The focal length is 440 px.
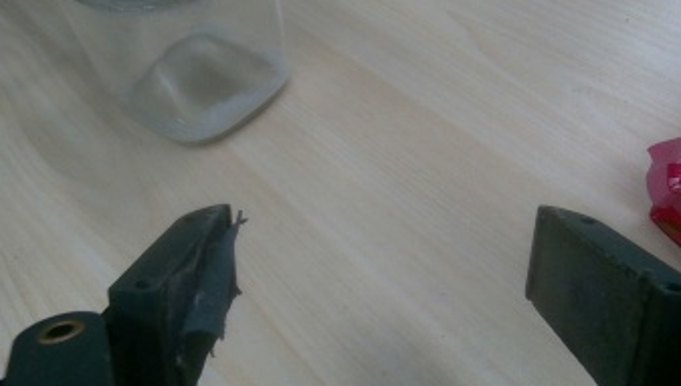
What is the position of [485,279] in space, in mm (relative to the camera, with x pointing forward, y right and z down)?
(156, 52, 31)

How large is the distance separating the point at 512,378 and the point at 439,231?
0.056m

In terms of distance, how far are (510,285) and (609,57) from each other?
0.149 meters

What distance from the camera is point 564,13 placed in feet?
0.821

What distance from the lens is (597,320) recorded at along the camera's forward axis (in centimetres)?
7.7

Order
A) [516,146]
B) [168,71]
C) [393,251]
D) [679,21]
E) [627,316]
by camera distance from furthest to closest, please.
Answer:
[679,21] > [168,71] > [516,146] > [393,251] > [627,316]

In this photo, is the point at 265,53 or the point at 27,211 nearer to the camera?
the point at 27,211

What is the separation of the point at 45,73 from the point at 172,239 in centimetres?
19.4

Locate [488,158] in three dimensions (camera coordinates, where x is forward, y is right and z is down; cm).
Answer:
(18.9, 6.3, -1.5)

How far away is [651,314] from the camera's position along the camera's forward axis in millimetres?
66

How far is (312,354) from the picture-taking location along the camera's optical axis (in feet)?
0.464

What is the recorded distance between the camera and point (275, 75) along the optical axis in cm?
22.0

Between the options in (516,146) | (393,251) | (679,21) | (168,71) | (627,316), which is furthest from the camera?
(679,21)

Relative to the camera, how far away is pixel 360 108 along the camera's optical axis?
0.677ft

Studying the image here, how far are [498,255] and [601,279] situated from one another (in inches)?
3.42

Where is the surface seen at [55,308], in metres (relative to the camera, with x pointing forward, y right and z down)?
(0.151, -0.099, 0.040)

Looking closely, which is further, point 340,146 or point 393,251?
point 340,146

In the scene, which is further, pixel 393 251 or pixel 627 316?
pixel 393 251

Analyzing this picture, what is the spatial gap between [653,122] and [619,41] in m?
0.060

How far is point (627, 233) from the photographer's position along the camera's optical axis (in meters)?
0.167

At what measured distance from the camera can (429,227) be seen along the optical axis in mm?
169

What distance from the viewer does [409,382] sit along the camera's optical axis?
13.6cm

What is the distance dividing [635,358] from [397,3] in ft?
0.764
